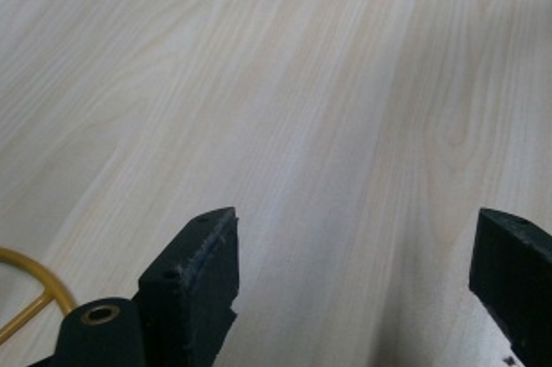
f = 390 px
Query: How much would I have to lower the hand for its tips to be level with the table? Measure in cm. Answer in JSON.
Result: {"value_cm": 4.0}
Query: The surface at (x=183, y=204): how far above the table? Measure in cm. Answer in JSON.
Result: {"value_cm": 0.0}
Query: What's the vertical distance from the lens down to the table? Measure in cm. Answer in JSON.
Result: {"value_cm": 14.2}
